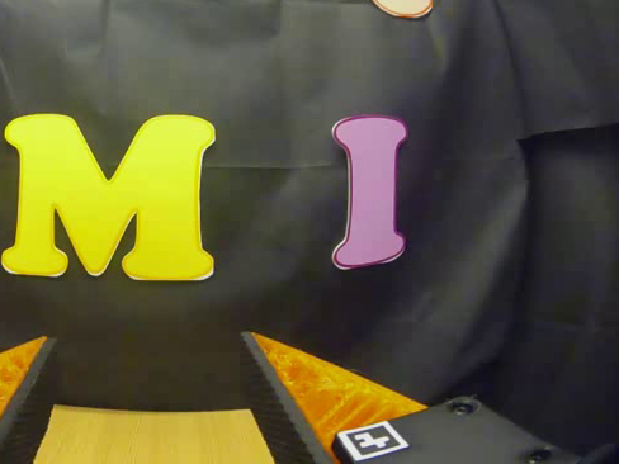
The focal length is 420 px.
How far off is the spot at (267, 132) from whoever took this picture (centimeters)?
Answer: 68.4 centimeters
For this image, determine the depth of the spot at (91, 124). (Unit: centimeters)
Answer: 57.5 centimeters
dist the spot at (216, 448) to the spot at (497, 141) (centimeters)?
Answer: 90.4 centimeters
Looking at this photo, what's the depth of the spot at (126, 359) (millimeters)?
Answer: 649 millimeters
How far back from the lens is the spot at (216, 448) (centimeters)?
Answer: 64.6 centimeters
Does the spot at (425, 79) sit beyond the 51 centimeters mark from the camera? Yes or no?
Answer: yes
